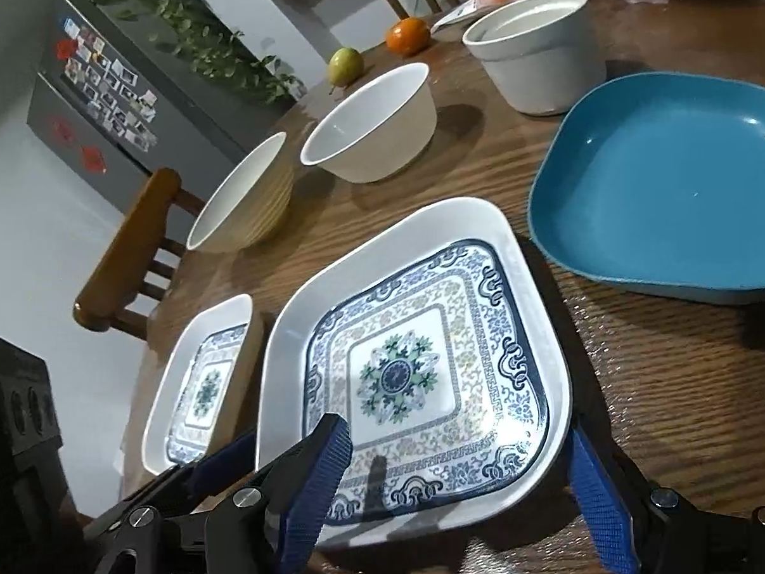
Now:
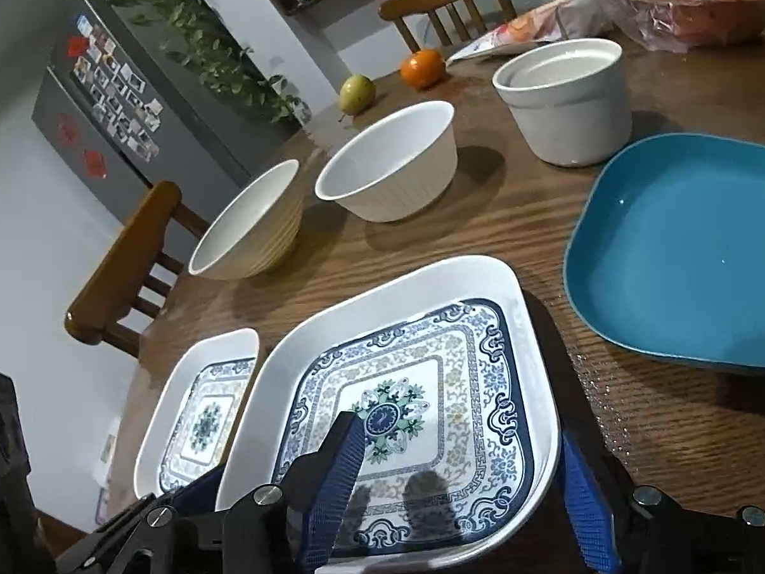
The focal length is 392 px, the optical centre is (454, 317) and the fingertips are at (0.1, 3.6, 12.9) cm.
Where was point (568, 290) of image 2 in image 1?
[533, 229]
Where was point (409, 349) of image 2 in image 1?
[409, 300]
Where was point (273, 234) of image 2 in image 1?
[264, 204]
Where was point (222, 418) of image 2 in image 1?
[221, 383]
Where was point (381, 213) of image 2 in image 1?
[365, 174]
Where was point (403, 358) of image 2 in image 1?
[405, 310]
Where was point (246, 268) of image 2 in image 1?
[241, 239]
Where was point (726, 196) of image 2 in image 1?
[698, 131]
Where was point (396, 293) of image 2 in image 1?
[388, 244]
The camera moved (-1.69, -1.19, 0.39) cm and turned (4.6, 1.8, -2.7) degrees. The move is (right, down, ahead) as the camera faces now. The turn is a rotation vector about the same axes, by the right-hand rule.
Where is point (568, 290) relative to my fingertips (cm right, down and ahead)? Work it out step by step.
In image 1: (533, 229)
Lens distortion: small
Corrected for the turn = (533, 229) rotated by (-4.6, -1.8, 2.7) degrees = (522, 265)
Disparity in x = 522 - 568 = -46 px
Pixels from centre = 522 - 454 = 68 px
Depth = (focal length * move right - pixels from centre * move ahead) / disparity = (392 * (-1.69) - 68 * 0.39) / (-46) = (-662.48 - 26.52) / (-46) = -689 / (-46) = 15.0 cm
Right of the camera: about 4.5 cm
Down from the camera: about -1.1 cm
From the fingertips = (right, down, depth) - fingertips = (4.5, -1.1, 15.0) - (0.1, 3.6, 12.9) = (4.4, -4.7, 2.1) cm
Between the fingers? no
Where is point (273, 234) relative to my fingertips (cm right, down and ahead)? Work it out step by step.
In image 1: (264, 204)
Lens distortion: too large to triangulate
Depth: about 28.4 cm
Right of the camera: about -14.5 cm
Down from the camera: about -6.6 cm
From the fingertips = (right, down, depth) - fingertips = (-14.5, -6.6, 28.4) - (0.1, 3.6, 12.9) = (-14.6, -10.2, 15.5) cm
Between the fingers? no
